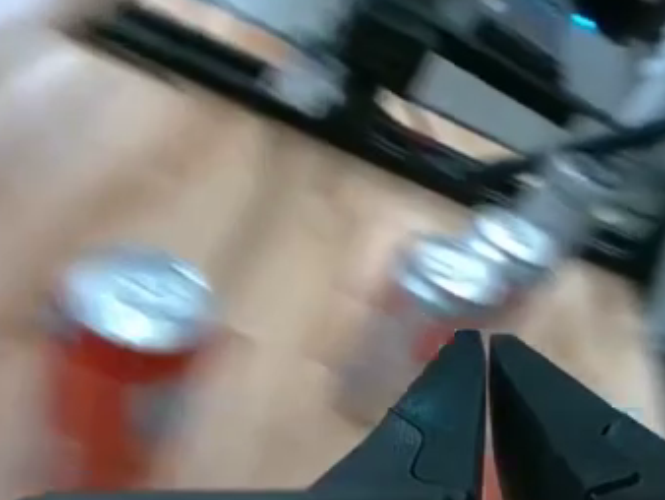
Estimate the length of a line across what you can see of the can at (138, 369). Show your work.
Physical span ≈ 4.8 cm
Edge pixels: (54, 369), (187, 369)
Span in the image = 187 − 54 = 133 px
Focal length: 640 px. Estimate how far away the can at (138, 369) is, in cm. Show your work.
Depth = focal length × physical span / span in the image = 640 × 4.8 / 133 = 23.1 cm
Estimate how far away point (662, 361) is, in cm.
62.6
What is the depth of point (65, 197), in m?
0.44
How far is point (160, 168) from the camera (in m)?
0.50
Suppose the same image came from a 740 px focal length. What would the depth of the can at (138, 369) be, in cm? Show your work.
Depth = focal length × physical span / span in the image = 740 × 4.8 / 133 = 26.7 cm
